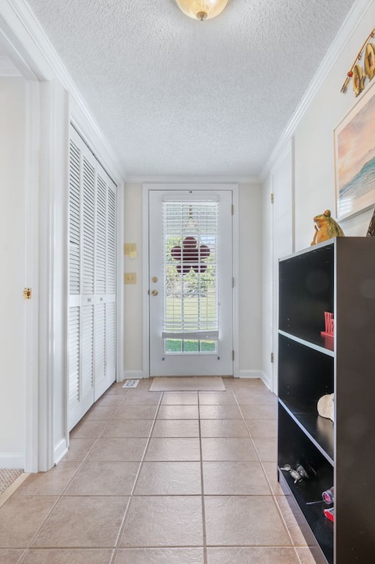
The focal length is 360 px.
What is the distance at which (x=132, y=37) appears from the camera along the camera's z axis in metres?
1.73

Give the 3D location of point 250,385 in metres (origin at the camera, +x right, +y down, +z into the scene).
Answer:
(0.63, 1.03, 3.58)

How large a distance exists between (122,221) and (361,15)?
277 centimetres

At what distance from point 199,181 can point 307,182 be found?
5.76 ft

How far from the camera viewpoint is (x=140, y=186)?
3.92m

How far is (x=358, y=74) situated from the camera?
1537mm

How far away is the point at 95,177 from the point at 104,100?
0.70m

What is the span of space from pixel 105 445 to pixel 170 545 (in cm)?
97

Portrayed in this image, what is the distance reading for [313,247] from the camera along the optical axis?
1241mm

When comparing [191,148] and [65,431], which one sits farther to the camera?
[191,148]

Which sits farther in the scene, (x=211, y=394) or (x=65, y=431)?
(x=211, y=394)

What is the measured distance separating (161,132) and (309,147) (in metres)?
1.17

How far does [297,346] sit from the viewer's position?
1715 millimetres

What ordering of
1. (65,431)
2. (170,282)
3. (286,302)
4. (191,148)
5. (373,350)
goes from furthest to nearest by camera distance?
(170,282)
(191,148)
(65,431)
(286,302)
(373,350)

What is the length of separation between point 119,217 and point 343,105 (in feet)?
8.39

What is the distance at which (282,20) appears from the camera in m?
1.61

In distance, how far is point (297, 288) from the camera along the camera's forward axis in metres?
1.75

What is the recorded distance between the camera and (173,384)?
11.8 ft

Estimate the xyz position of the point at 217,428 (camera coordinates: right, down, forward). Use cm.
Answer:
(21, 100, 246)

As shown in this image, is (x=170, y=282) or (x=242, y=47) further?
(x=170, y=282)

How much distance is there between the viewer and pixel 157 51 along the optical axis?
1.84 metres

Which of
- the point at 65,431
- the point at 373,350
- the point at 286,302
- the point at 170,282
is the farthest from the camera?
the point at 170,282

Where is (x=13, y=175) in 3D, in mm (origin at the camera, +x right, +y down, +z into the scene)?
(-958, -589, 1974)
